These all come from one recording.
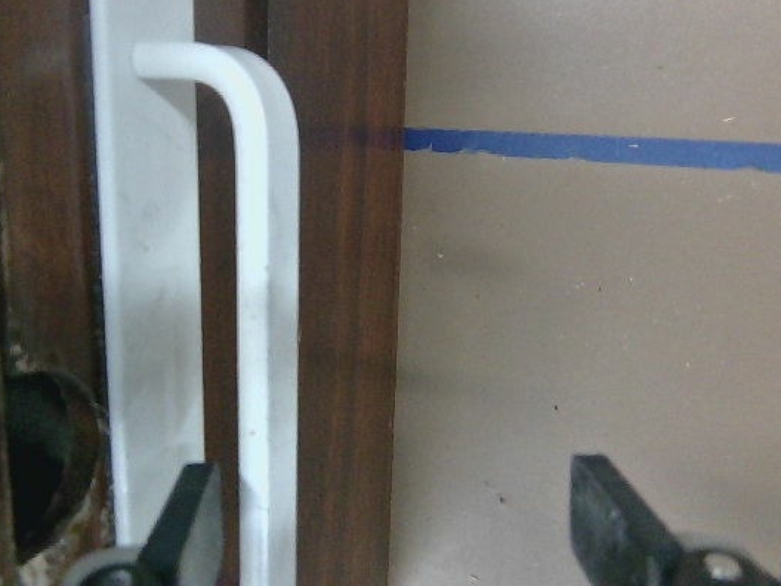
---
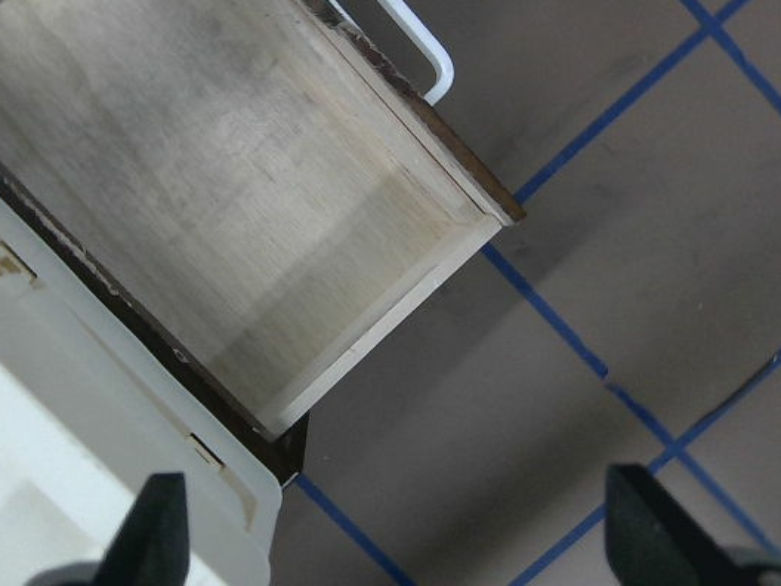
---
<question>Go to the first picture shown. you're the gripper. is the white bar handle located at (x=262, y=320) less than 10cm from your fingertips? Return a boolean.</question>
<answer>True</answer>
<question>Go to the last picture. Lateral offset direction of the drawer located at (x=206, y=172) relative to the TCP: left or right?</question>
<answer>Left</answer>
